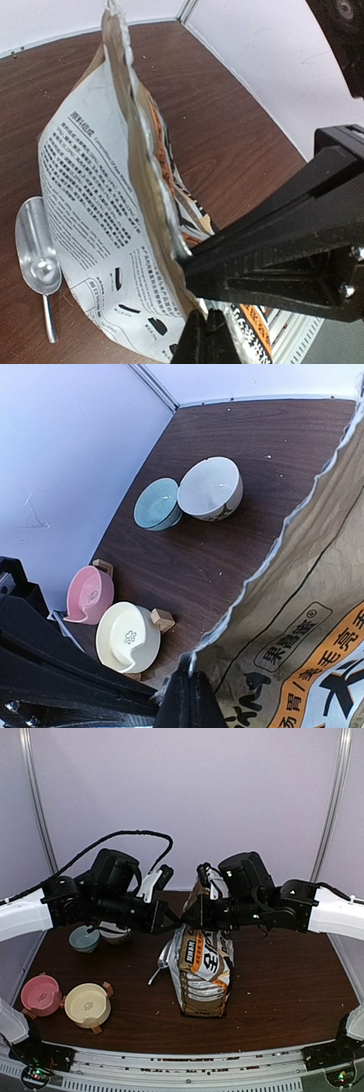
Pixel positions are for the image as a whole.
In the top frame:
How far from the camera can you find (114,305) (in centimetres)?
18.0

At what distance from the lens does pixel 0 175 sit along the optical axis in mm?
318

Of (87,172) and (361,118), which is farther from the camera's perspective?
(361,118)

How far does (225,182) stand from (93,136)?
0.354 m

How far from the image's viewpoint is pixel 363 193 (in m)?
0.065

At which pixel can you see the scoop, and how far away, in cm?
[37,254], 27.1 cm

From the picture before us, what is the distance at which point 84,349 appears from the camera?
27.0 cm

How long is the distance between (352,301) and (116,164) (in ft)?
0.470

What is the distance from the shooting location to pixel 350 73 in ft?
0.201

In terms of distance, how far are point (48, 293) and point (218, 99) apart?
519 millimetres

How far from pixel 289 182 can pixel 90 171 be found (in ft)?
0.399

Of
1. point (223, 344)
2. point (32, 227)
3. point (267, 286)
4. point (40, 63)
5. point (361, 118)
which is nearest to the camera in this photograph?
point (223, 344)

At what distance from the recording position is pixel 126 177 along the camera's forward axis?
0.507 feet

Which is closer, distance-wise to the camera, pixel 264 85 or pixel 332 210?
pixel 332 210

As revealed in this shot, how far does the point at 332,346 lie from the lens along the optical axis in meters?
0.403

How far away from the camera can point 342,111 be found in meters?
0.541

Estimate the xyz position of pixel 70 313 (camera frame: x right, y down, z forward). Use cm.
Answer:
(-15.0, 17.0, 28.4)

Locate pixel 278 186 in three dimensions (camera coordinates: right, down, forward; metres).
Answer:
(0.209, 0.008, 0.531)
